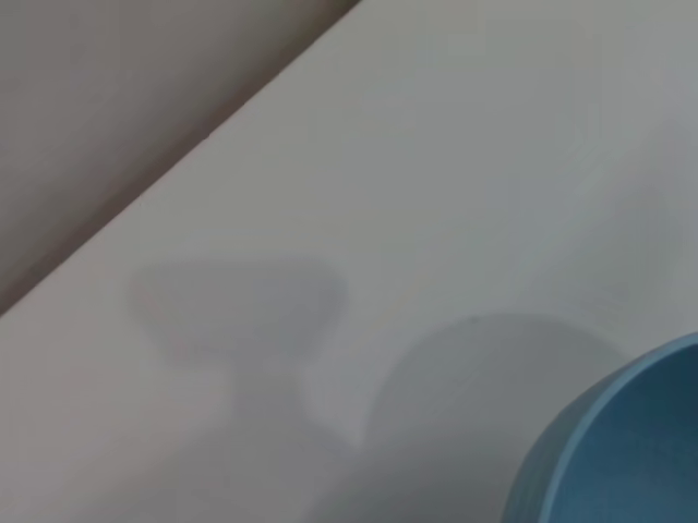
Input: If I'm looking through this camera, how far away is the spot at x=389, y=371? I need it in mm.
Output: 325 mm
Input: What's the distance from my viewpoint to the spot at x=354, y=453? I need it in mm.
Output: 311 mm
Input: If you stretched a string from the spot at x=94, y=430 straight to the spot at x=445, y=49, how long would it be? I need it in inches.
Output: 11.3 in
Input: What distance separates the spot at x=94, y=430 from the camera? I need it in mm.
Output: 320 mm
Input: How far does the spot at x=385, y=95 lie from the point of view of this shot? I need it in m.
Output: 0.388 m
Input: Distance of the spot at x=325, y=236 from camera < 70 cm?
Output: Yes
